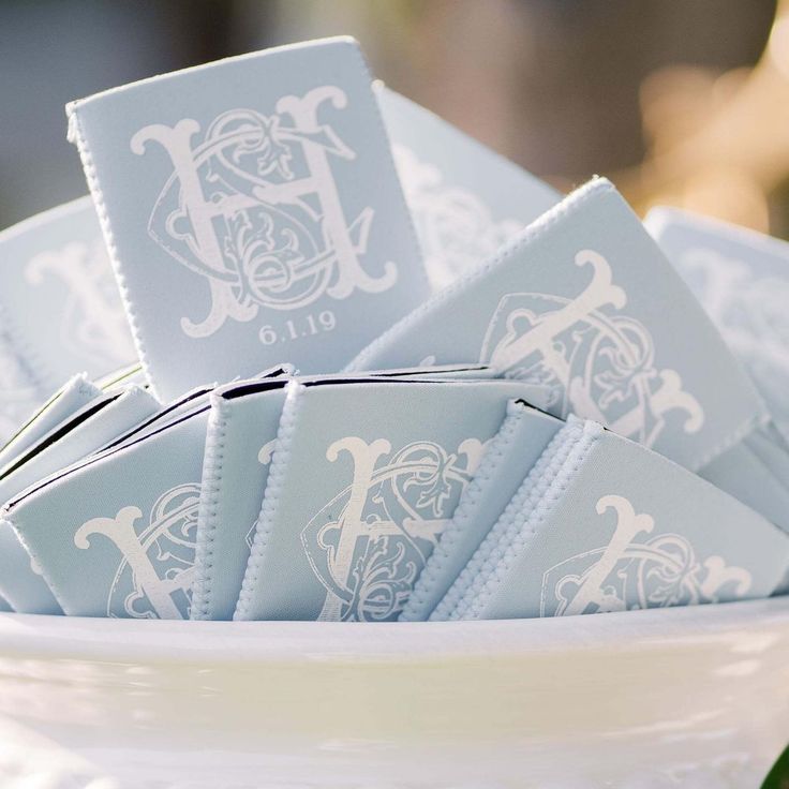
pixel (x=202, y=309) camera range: 49.3 cm
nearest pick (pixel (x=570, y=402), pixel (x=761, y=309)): pixel (x=570, y=402)
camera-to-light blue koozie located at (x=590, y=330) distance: 49.4 cm
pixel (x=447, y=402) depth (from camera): 44.7 cm
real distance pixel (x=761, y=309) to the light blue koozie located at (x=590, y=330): 12.9 cm
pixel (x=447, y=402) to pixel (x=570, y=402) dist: 6.6 cm
